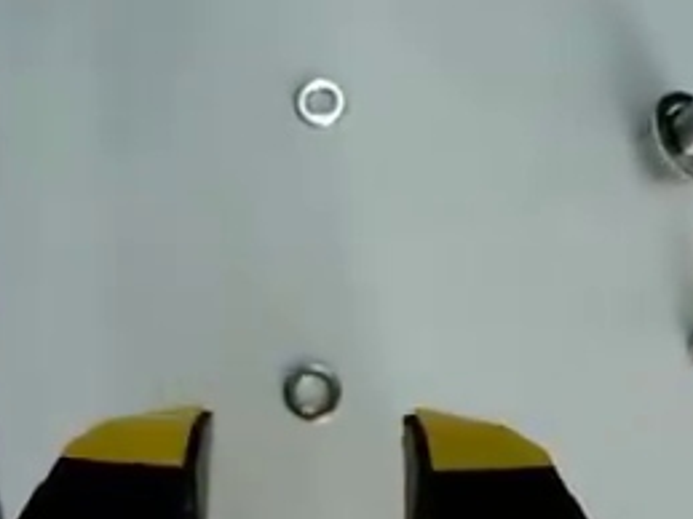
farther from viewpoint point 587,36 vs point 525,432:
point 587,36
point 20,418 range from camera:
0.178 m
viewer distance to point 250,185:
0.197 m
